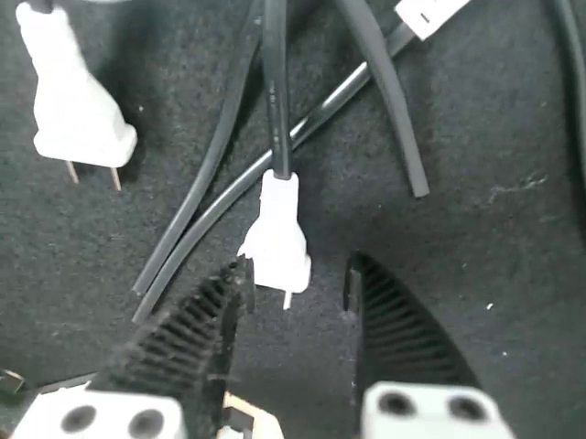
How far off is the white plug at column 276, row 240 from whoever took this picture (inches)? 4.6 in
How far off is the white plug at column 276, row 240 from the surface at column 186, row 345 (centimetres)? 3.8 cm
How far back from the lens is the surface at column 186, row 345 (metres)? 0.094 m
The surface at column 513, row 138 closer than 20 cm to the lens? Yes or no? Yes
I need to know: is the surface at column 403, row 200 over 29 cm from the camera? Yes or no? No
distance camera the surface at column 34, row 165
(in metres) 0.122 m
